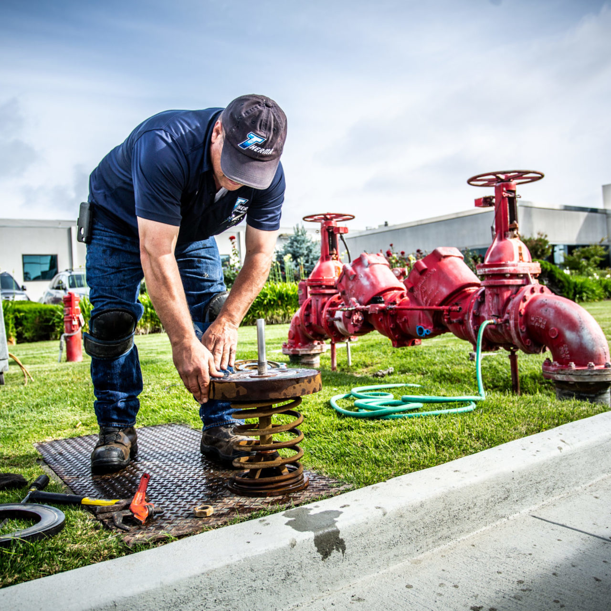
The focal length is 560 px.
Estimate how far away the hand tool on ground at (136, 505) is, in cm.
190.5
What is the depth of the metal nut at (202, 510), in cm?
190.4
